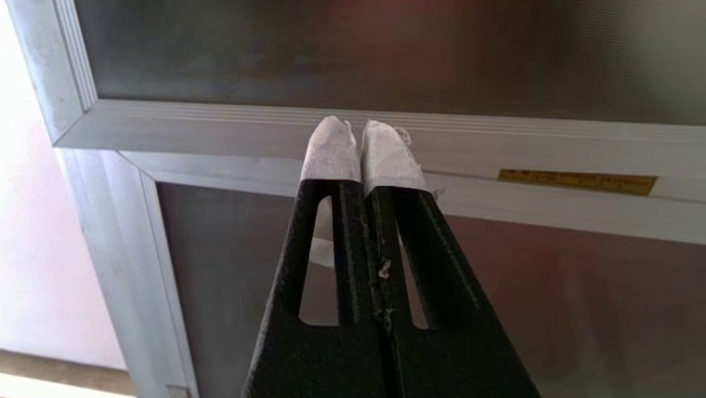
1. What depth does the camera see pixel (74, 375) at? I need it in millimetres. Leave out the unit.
1050
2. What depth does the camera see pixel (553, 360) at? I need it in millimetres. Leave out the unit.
497
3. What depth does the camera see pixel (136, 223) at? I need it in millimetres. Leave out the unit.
438
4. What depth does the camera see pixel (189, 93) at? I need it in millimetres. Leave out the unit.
354
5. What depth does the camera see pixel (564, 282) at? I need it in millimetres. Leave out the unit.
424
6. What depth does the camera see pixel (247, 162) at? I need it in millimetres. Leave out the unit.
376
